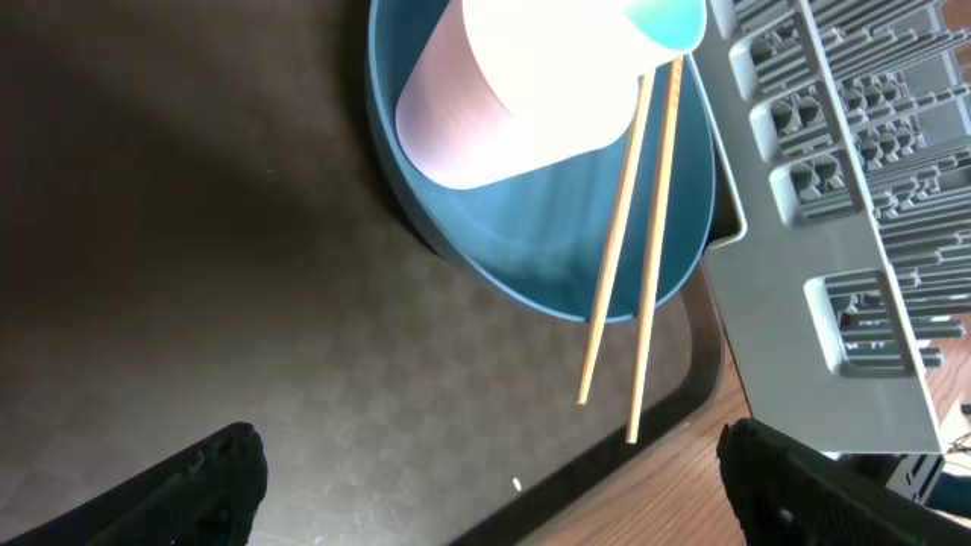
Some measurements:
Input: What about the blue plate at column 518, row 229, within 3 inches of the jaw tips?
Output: no
